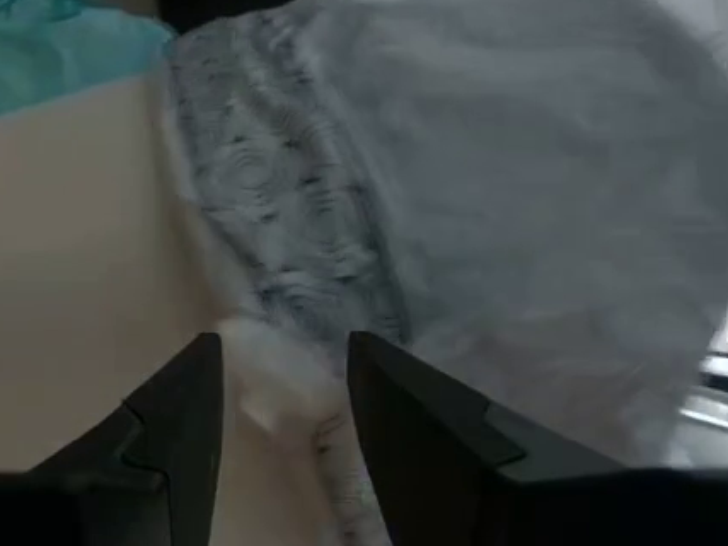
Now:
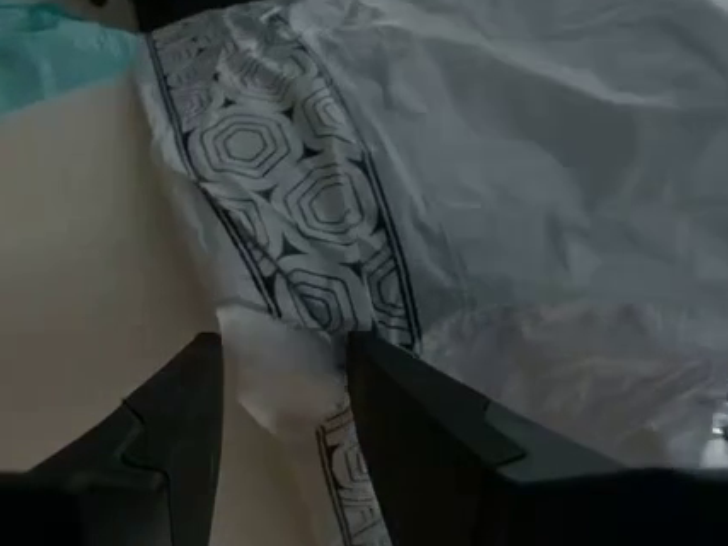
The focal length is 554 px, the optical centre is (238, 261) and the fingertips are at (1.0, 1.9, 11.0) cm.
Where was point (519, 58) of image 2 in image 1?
[508, 90]
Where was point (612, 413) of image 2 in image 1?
[586, 407]
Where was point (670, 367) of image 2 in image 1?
[630, 366]
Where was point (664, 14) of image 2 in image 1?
[640, 41]
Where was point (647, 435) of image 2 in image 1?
[616, 427]
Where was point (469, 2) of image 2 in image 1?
[467, 26]
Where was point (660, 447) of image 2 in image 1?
[628, 437]
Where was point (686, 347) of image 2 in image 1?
[648, 348]
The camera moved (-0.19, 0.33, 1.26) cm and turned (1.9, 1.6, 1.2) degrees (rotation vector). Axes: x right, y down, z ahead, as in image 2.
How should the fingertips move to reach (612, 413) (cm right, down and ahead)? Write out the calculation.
Match in image 1: (586, 407)
Lens distortion: small
With the camera's turn undone = (586, 407) rotated by (-1.9, -1.6, -1.2) degrees = (571, 417)
Disparity in x = 571 - 612 = -41 px
Pixels from centre = 571 - 238 = 333 px
Depth = (focal length * move right - pixels from centre * move ahead) / disparity = (554 * (-0.19) - 333 * 1.26) / (-41) = (-105.26 - 419.58) / (-41) = -524.84 / (-41) = 12.8 cm
Right of the camera ~ 8.8 cm
Down from the camera ~ 3.6 cm
From the fingertips = (right, down, depth) - fingertips = (8.8, 3.6, 12.8) - (1.0, 1.9, 11.0) = (7.8, 1.7, 1.8) cm
Between the fingers? no
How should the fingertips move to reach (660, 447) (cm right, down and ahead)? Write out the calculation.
Match in image 1: (628, 437)
Lens distortion: small
With the camera's turn undone = (628, 437) rotated by (-1.9, -1.6, -1.2) degrees = (613, 446)
Disparity in x = 613 - 660 = -47 px
Pixels from centre = 613 - 238 = 375 px
Depth = (focal length * move right - pixels from centre * move ahead) / disparity = (554 * (-0.19) - 375 * 1.26) / (-47) = (-105.26 - 472.5) / (-47) = -577.76 / (-47) = 12.3 cm
Right of the camera = (x - centre x) * depth / focal length = (660 - 238) * 12.3 / 554 = 9.4 cm
Down from the camera = (y - centre y) * depth / focal length = (447 - 261) * 12.3 / 554 = 4.1 cm
From the fingertips = (right, down, depth) - fingertips = (9.4, 4.1, 12.3) - (1.0, 1.9, 11.0) = (8.4, 2.2, 1.3) cm
Between the fingers? no
